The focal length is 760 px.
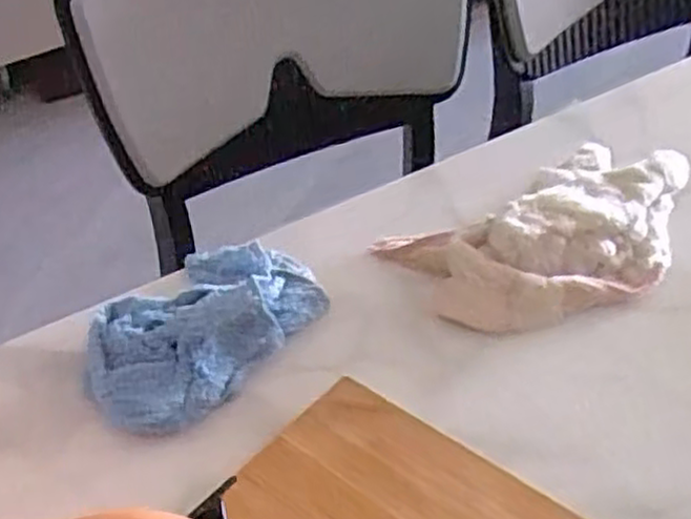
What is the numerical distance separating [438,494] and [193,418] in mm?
132

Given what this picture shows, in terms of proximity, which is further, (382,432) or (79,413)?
(79,413)

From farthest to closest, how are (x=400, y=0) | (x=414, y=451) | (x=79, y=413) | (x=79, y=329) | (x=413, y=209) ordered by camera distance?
(x=400, y=0), (x=413, y=209), (x=79, y=329), (x=79, y=413), (x=414, y=451)

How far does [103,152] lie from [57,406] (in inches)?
76.90

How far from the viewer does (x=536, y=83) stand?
0.950m

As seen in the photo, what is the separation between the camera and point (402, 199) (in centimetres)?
56.6

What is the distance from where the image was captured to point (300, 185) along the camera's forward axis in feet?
2.828

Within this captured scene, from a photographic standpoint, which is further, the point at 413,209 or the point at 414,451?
the point at 413,209

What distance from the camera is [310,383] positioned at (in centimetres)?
42.8

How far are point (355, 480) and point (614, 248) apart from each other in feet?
0.746

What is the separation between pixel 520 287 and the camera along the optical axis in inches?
17.63

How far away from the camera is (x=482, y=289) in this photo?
451mm

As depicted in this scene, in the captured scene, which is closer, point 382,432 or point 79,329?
point 382,432

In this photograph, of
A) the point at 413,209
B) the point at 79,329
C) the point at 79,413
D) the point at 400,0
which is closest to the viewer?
the point at 79,413

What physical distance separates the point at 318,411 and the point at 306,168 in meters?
0.521

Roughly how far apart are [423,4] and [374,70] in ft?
0.258

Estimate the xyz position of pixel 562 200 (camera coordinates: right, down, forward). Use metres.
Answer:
(0.121, -0.032, 0.480)

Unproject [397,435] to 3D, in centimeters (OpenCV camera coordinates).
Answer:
(2.3, 8.2, 35.8)

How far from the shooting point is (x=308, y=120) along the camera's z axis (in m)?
0.859

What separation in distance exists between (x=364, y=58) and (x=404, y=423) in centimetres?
56.9

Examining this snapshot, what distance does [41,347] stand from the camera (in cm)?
44.0

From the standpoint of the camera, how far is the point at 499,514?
328mm

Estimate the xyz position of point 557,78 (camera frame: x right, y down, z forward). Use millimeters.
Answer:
(233, -204, 964)
